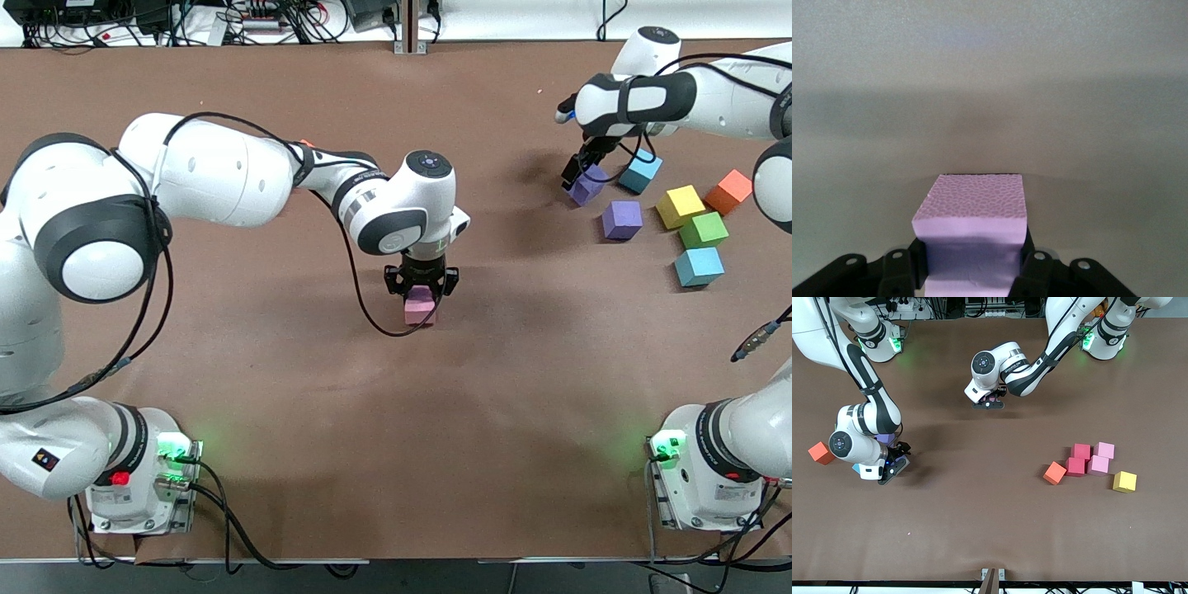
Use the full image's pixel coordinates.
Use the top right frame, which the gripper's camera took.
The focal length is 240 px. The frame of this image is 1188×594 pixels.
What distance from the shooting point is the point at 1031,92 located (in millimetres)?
151

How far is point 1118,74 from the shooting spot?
0.477ft

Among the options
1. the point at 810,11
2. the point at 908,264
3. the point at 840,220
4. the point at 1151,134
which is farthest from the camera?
the point at 840,220

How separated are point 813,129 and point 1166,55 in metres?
0.23

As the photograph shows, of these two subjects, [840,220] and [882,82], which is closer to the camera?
[882,82]

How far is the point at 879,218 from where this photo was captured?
19.4 cm

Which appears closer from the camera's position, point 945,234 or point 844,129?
point 945,234

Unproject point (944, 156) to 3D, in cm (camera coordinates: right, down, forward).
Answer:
(-3.4, 0.4, 17.1)

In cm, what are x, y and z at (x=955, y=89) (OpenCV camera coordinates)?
(-2.3, -3.9, 15.3)

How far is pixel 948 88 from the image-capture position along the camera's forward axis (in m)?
0.15

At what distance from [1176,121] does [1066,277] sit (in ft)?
0.41

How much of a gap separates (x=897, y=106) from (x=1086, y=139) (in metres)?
0.13

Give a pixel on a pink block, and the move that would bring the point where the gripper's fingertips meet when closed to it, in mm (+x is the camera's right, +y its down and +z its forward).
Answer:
[973, 238], offset (1, -18, -44)

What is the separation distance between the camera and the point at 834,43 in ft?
0.47

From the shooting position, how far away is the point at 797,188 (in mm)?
186

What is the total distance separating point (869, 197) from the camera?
186 mm

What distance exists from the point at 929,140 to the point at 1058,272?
4.44 inches

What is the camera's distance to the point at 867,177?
0.18 meters
